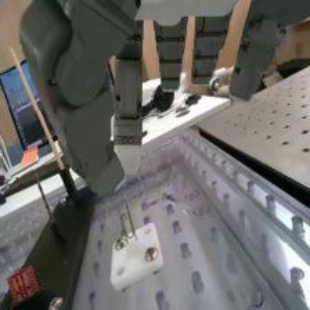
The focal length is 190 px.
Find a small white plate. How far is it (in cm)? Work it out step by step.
Position in the image: (136, 266)
Endpoints: (111, 268), (159, 244)
Apparent size = √((159 − 111)² + (268 − 244)²) = 54 px
Actual size ≈ 3.9 cm
Depth = focal length × actual size ÷ apparent size = 190 × 3.9 ÷ 54 = 13.7 cm
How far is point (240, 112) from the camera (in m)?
0.331
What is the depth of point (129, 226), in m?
0.192
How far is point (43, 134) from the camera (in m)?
0.961
